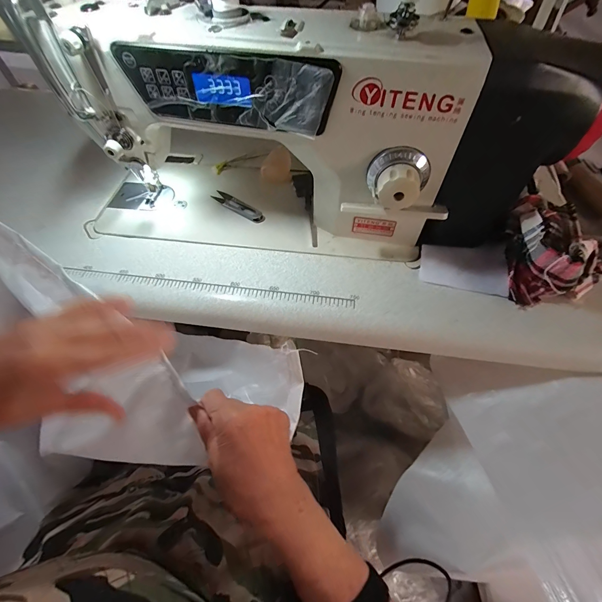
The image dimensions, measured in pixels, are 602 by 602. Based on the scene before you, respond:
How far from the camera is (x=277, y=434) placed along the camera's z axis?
279 mm

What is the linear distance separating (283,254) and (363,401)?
62.7 centimetres

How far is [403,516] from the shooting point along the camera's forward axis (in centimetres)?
46.3

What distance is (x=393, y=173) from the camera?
1.021ft

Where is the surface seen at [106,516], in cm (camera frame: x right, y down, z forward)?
(-20.8, 23.0, 33.0)

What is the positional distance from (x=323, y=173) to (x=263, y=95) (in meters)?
0.104

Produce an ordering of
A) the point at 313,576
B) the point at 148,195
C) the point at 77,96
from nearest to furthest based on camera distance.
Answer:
1. the point at 313,576
2. the point at 77,96
3. the point at 148,195

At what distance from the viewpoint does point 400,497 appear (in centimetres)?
49.0

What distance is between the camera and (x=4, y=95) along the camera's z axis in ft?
2.407

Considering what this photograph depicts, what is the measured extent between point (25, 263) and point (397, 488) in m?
0.591

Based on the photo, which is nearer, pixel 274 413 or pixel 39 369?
pixel 39 369

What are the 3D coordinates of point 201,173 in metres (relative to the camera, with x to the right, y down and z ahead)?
(-0.169, -0.217, 0.524)

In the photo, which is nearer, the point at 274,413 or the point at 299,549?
the point at 299,549

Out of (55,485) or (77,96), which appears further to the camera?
(55,485)

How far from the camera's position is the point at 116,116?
0.343m

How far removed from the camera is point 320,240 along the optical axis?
0.429 metres

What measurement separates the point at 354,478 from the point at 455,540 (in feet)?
1.444

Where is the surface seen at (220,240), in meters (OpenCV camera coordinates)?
(-0.113, -0.085, 0.433)

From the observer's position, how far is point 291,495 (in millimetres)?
254

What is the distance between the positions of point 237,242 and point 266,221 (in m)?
0.058

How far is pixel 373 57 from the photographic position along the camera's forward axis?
9.97 inches

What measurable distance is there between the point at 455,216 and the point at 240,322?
0.956ft

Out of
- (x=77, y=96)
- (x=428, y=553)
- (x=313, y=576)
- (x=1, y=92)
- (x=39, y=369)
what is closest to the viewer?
(x=39, y=369)
